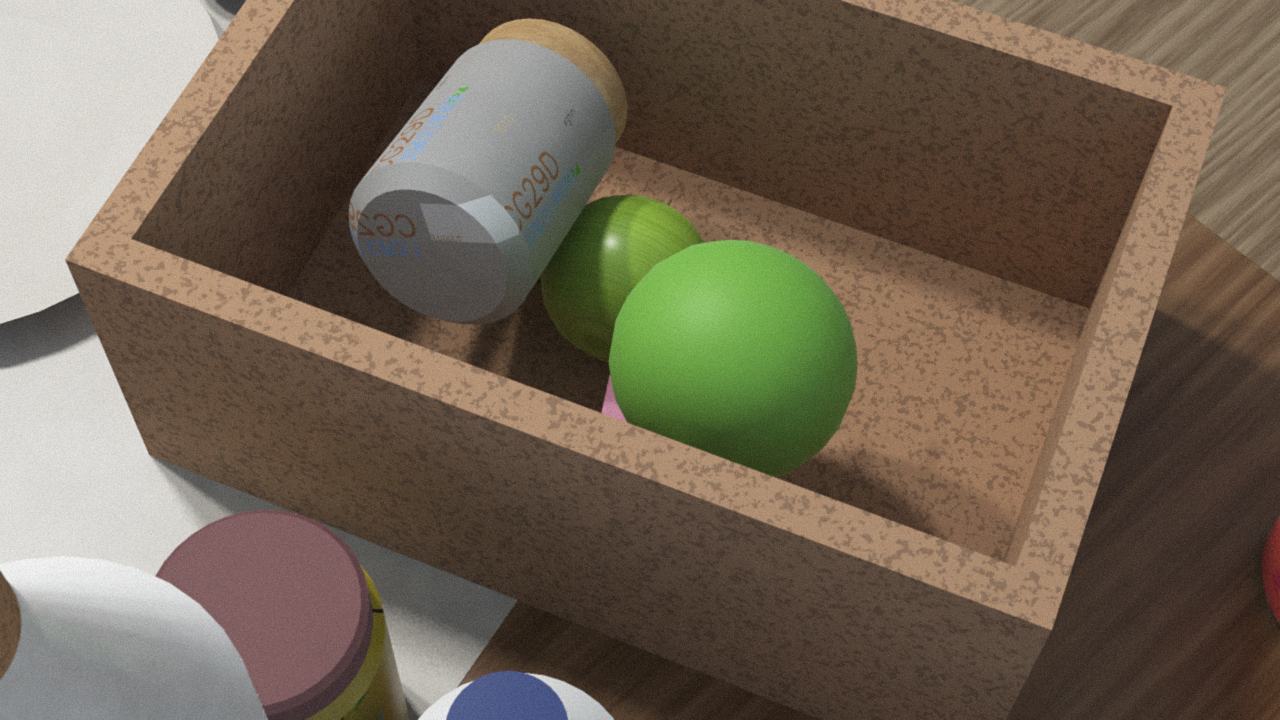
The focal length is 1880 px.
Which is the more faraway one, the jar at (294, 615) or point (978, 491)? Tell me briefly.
Looks like point (978, 491).
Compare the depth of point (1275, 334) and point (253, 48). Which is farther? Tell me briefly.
I think point (1275, 334).
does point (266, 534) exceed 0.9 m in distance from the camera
no
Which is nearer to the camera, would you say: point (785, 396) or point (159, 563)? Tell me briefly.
Point (785, 396) is closer to the camera.
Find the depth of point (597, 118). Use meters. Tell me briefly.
Around 0.627 m.
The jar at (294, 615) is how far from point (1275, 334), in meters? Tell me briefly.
Just about 0.380 m.
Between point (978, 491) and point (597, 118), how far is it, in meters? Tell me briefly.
That's roughly 0.183 m.
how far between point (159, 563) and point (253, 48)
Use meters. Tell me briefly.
They're about 0.176 m apart.
